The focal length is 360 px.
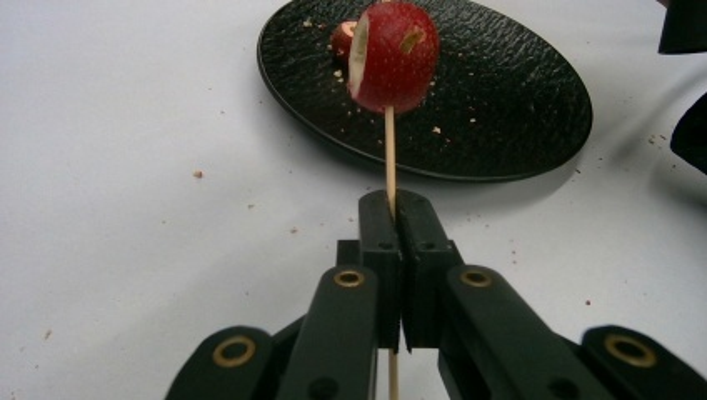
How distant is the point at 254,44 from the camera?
9.93 inches

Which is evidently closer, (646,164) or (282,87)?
(282,87)

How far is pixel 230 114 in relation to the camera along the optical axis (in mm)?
205

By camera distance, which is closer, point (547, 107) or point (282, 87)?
point (282, 87)

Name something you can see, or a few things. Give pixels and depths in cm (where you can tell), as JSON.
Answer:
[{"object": "thin wooden skewer", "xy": [389, 157]}, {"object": "plate", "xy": [501, 100], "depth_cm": 23.0}]

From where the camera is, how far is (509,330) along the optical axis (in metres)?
0.06

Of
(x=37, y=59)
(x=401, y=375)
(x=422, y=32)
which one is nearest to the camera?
(x=422, y=32)

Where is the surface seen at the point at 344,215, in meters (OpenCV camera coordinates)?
(-0.005, 0.007, 0.171)

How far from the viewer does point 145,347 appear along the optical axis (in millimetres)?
126

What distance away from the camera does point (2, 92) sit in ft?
0.63

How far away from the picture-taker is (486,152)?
0.621 feet

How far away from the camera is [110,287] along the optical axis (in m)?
0.14

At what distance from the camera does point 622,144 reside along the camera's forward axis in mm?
236

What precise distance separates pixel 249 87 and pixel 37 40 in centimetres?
13.6

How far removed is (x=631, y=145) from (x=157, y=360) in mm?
289

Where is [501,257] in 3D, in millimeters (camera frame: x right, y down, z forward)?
(69, 27, 168)

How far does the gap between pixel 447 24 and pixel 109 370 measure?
0.29 metres

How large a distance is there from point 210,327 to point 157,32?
0.21m
